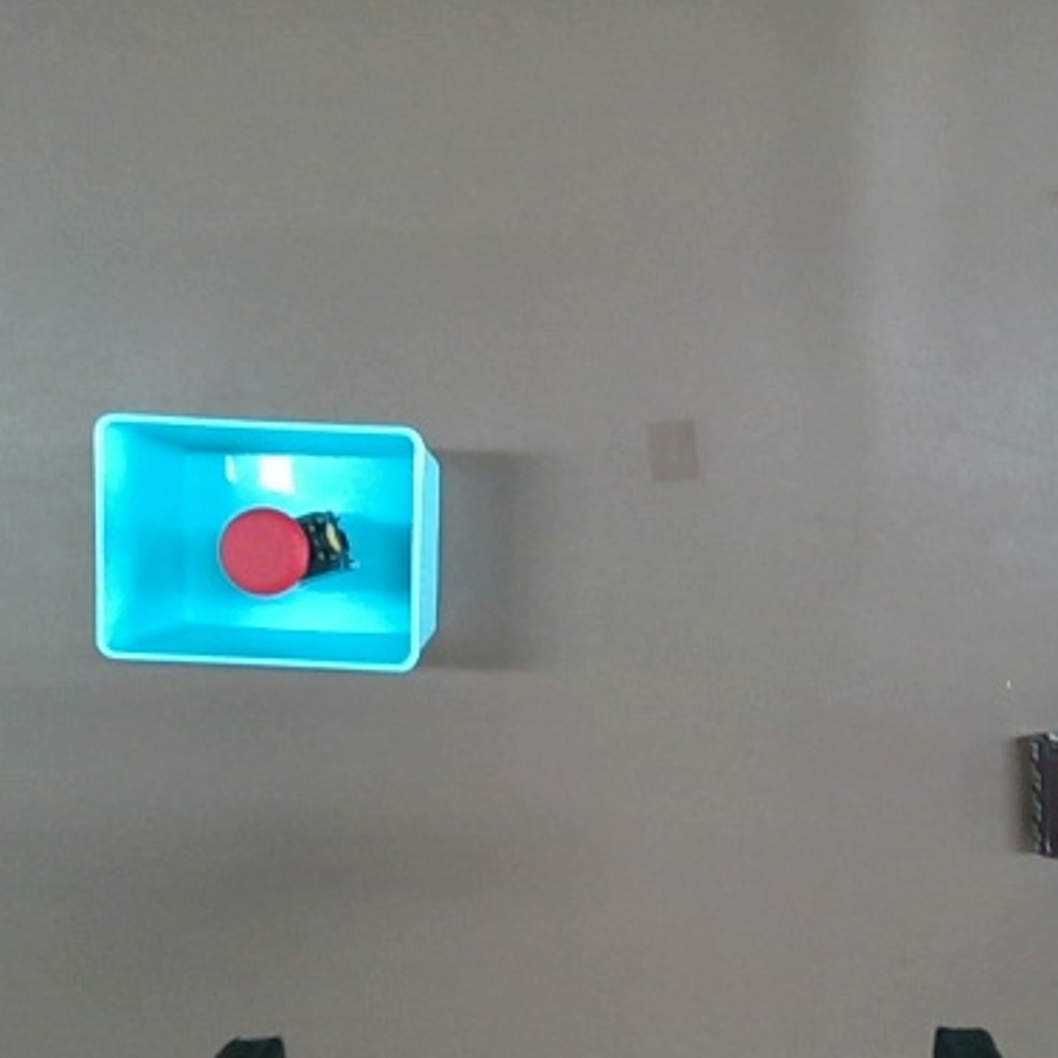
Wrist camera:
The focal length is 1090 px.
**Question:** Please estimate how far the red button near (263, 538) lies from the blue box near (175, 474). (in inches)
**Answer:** 3.9 in

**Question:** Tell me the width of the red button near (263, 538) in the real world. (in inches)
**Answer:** 1.4 in

